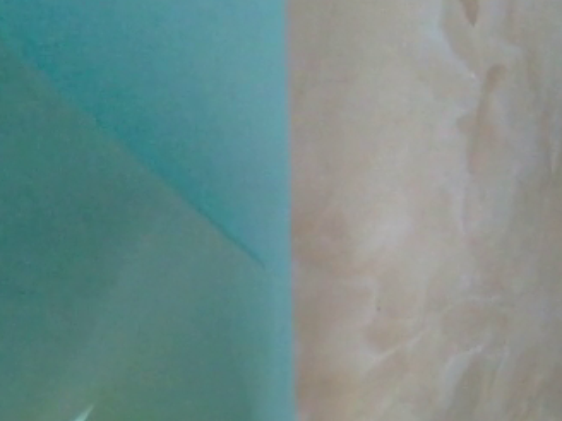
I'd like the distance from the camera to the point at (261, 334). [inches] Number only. 3.7
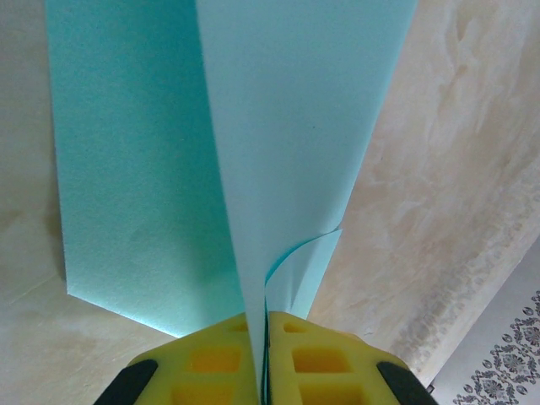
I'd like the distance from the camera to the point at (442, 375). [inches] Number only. 24.6
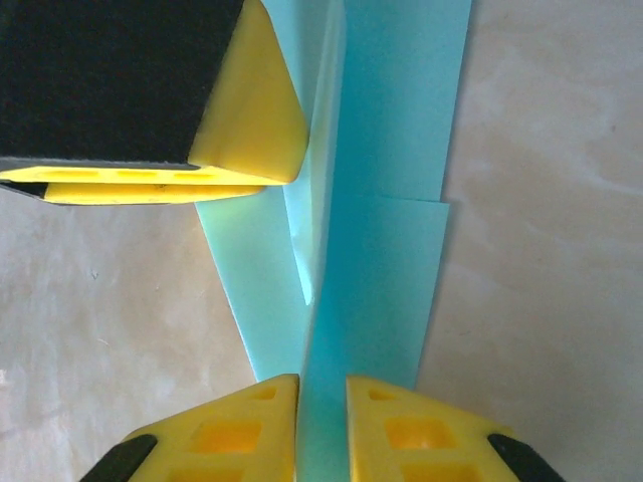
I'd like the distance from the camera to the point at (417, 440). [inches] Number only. 2.8
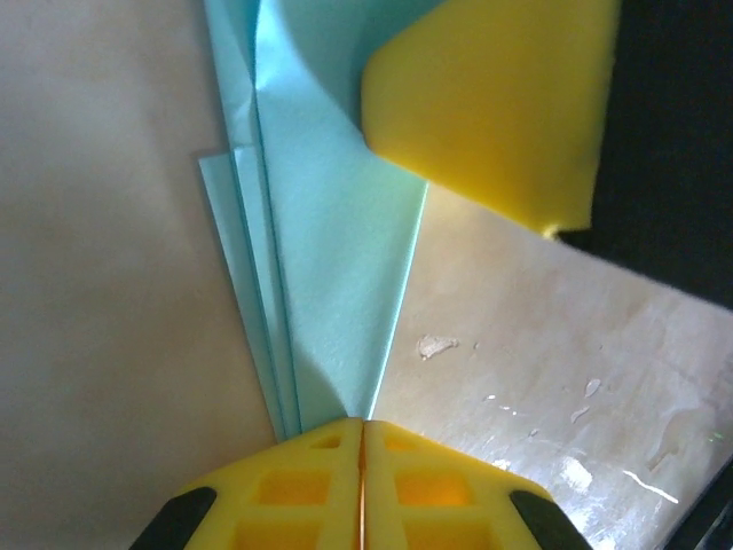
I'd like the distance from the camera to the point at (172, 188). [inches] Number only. 2.5
